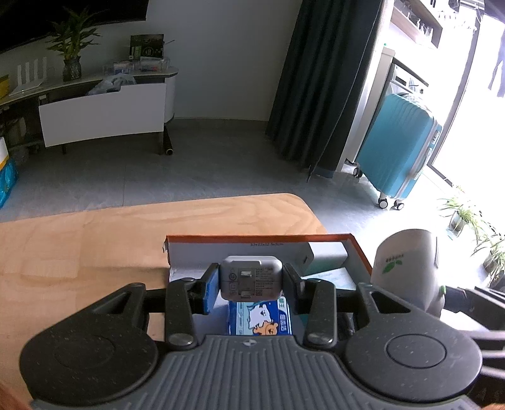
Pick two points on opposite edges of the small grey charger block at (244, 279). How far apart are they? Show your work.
Physical size ≈ 3.2 cm
Edges: (221, 279), (282, 279)
Size in pixels = 282 − 221 = 61 px
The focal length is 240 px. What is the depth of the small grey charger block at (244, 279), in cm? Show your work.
Distance = focal length × physical size / size in pixels = 240 × 3.2 / 61 = 12.6 cm
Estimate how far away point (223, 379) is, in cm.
4.7
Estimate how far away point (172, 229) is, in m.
0.291
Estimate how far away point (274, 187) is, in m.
1.071
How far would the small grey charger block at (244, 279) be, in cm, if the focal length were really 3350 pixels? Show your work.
Distance = focal length × physical size / size in pixels = 3350 × 3.2 / 61 = 175.7 cm
